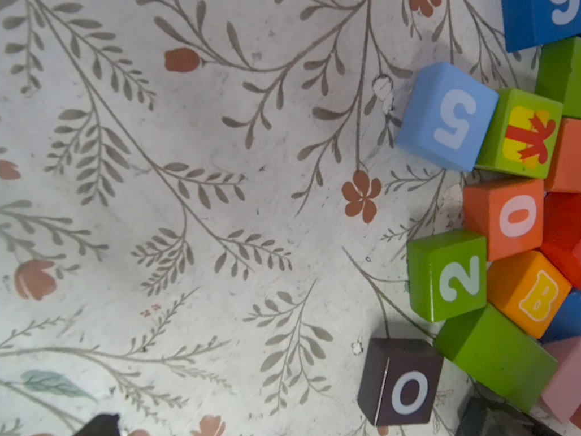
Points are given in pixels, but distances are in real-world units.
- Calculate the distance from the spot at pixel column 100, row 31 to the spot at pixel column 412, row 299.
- 14.5 centimetres
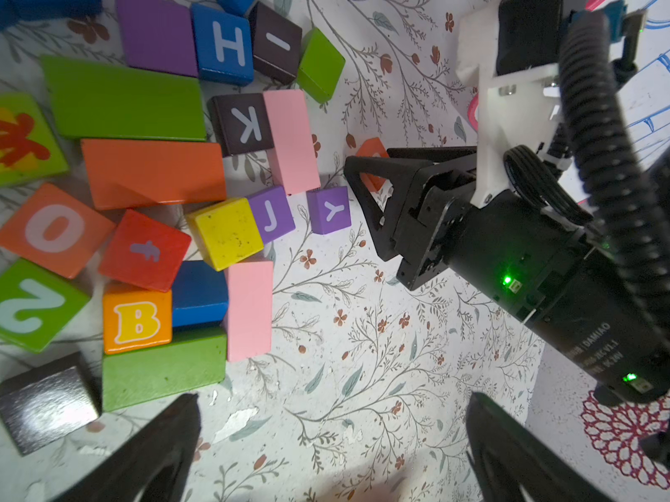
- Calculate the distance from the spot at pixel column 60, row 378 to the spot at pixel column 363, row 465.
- 28.1 centimetres
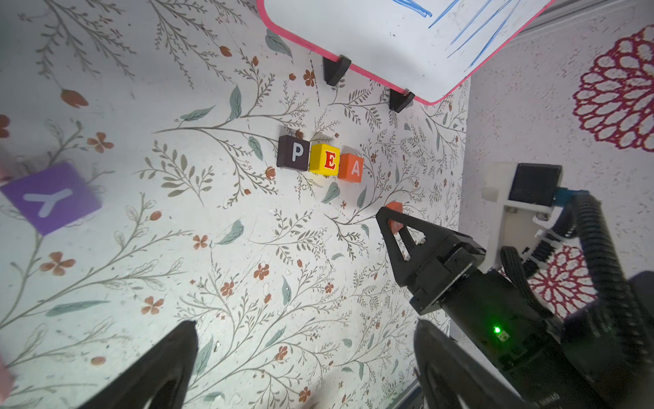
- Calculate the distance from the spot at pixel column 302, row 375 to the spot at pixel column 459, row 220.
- 56.7 centimetres
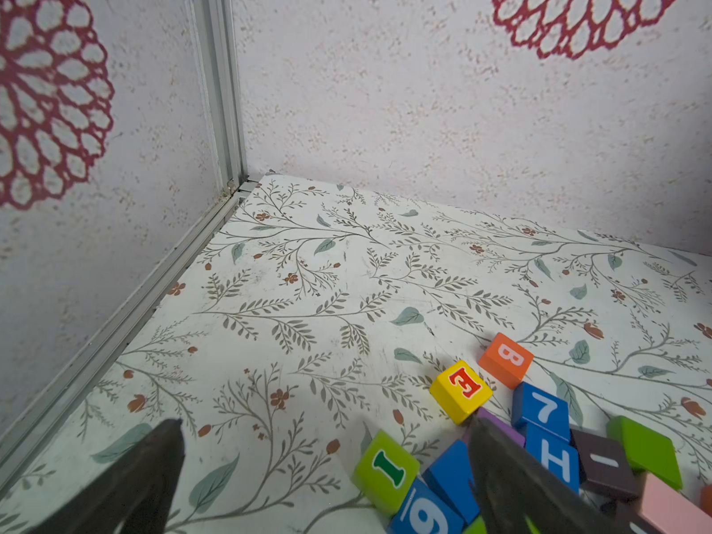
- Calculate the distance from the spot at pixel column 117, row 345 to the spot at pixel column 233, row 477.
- 14.7 centimetres
